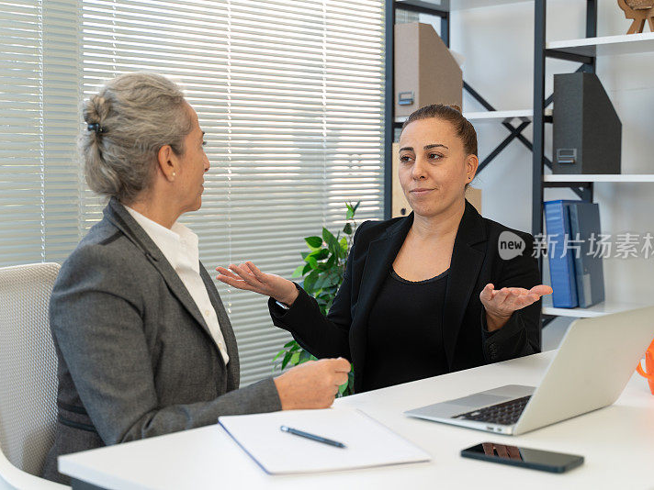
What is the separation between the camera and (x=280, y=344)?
348cm

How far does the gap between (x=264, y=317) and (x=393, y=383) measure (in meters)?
1.44

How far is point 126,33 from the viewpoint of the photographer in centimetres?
284

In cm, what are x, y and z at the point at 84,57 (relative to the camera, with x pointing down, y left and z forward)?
(-65, 83, 273)

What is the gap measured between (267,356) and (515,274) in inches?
65.0

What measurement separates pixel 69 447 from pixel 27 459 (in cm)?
11

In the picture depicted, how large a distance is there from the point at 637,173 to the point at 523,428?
2.19 m

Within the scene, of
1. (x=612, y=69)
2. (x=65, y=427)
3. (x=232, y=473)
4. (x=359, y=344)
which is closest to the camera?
(x=232, y=473)

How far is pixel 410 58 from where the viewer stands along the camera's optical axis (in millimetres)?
3313

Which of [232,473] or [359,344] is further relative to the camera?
[359,344]

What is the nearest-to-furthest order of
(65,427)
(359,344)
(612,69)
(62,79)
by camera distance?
(65,427)
(359,344)
(62,79)
(612,69)

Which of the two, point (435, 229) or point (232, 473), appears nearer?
point (232, 473)

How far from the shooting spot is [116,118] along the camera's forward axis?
1.42m

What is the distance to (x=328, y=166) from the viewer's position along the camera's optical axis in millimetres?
3656

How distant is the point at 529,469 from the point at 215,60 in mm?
2465

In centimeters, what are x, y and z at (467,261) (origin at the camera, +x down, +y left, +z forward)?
(4, -36, 200)

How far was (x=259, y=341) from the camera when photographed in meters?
3.38

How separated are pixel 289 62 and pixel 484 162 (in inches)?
38.4

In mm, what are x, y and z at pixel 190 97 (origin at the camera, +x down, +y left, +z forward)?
(-567, 525, 3048)

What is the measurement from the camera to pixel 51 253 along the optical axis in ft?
8.74

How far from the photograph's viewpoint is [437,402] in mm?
1414

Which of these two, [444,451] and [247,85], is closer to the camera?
[444,451]

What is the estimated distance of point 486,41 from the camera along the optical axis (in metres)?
3.60
